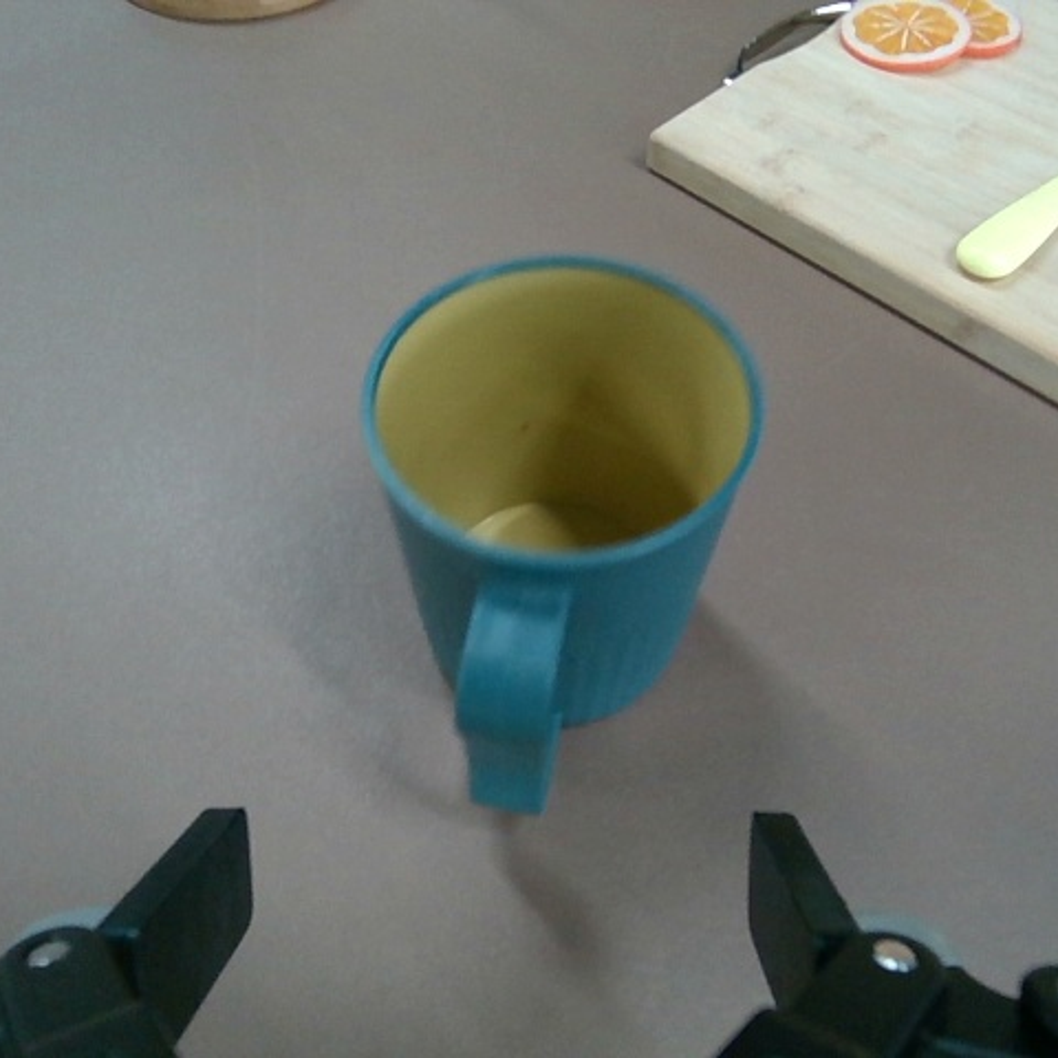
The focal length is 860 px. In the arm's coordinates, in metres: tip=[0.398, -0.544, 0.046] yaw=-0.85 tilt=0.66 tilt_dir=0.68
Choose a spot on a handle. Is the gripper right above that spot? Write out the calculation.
Handle: at (510, 717)
Spot straight below the gripper: (507, 910)
Gap right in the image: about 0.003 m
Gap up in the image: about 0.020 m
Image right, in the arm's axes = (cos(yaw), sin(yaw)) = (cos(-0.85), sin(-0.85)) = (0.660, -0.751)
Image up, in the arm's axes = (-sin(yaw), cos(yaw)) = (0.751, 0.660)
Move = gap right * image right + gap up * image up = 0.003 * (0.660, -0.751) + 0.020 * (0.751, 0.660) = (0.017, 0.011) m
New position = tip + move = (0.398, -0.544) + (0.017, 0.011) = (0.415, -0.533) m
Distance to move = sqrt(0.017^2 + 0.011^2) = 0.02025 m
Lined up (within 0.02 m)? 0.02025 >= 0.02, so no
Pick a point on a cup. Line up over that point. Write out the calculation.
Cup: at (563, 406)
Spot straight below the gripper: (507, 910)
Gap right in the image: about 0.014 m
Gap up in the image: about 0.116 m
Image right, in the arm's axes = (cos(yaw), sin(yaw)) = (cos(-0.85), sin(-0.85)) = (0.660, -0.751)
Image up, in the arm's axes = (-sin(yaw), cos(yaw)) = (0.751, 0.660)
Move = gap right * image right + gap up * image up = 0.014 * (0.660, -0.751) + 0.116 * (0.751, 0.660) = (0.096, 0.066) m
New position = tip + move = (0.398, -0.544) + (0.096, 0.066) = (0.494, -0.478) m
Distance to move = sqrt(0.096^2 + 0.066^2) = 0.116 m
Lined up before the move (within 0.02 m)? 0.116 >= 0.02, so no
